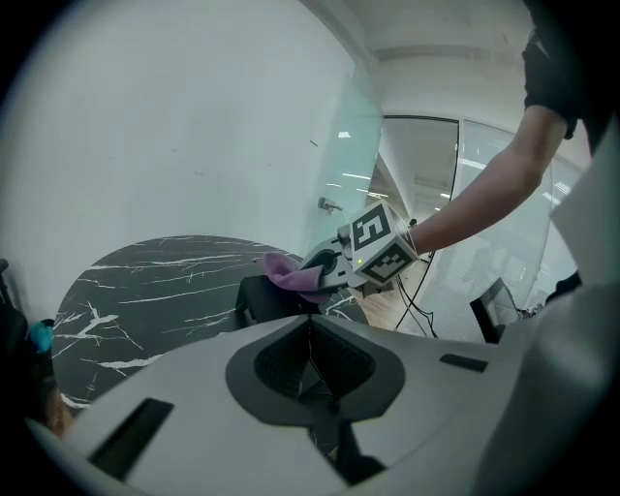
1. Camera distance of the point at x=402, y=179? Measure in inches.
About 118.1 inches from the camera.
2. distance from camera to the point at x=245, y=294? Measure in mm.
210 millimeters or so.
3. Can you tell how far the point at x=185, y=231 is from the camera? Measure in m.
It's about 0.553 meters away.
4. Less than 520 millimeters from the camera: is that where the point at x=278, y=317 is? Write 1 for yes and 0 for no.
1
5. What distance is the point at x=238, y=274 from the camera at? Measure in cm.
Maybe 41.2 centimeters.
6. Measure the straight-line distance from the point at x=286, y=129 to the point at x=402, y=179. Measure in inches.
About 134.5 inches.
